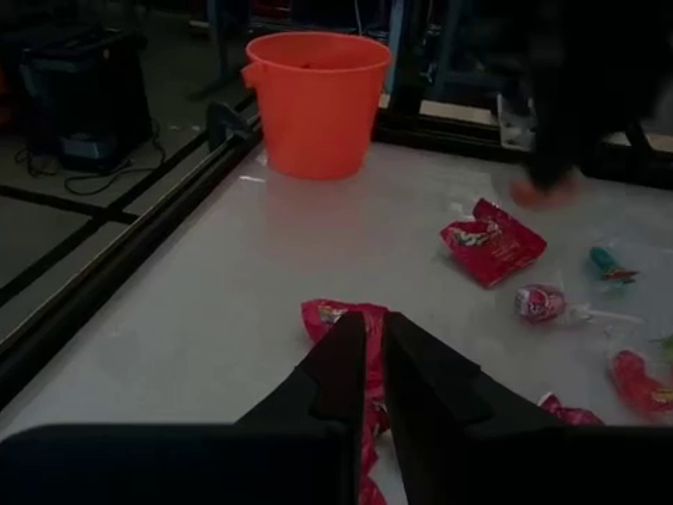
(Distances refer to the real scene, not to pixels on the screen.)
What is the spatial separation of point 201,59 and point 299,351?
369.0cm

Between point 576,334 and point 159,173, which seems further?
point 159,173

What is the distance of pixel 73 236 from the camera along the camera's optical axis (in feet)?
5.607

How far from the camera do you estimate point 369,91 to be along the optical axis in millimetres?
428

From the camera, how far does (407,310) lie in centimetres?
33.3

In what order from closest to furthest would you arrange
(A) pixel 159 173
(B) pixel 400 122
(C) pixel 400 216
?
1. (C) pixel 400 216
2. (B) pixel 400 122
3. (A) pixel 159 173

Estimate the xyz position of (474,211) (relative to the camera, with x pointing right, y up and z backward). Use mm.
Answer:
(124, 37, -407)

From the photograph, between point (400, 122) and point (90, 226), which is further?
point (90, 226)

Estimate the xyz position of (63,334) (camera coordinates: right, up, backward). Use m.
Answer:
(-0.175, -0.053, -0.289)

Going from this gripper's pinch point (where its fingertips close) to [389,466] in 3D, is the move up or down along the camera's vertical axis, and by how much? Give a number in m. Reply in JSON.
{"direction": "down", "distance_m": 0.092}

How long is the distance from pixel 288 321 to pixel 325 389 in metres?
0.255

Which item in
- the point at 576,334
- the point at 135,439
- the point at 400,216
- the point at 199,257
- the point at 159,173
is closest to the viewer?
the point at 135,439

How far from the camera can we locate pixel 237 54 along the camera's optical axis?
3.462 metres

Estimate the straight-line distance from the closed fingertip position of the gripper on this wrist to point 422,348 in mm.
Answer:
27

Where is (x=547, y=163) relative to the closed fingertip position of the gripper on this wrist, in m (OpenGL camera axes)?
(0.123, 0.076, -0.176)

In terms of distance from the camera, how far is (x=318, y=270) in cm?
36.4

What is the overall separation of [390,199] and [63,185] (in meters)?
1.995

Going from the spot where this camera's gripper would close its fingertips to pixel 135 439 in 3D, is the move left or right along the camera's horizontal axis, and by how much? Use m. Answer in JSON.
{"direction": "left", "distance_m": 0.025}

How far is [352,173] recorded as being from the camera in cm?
48.7

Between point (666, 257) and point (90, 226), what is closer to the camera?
point (666, 257)

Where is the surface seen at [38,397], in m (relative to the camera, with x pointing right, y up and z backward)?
(-0.172, -0.084, -0.258)

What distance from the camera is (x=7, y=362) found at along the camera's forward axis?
10.19 inches

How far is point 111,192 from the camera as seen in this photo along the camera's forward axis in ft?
6.466

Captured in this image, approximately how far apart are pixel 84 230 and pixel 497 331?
1797 mm

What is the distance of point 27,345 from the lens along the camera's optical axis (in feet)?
0.883

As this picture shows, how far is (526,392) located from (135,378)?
0.791 ft

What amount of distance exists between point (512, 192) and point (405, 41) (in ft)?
9.281
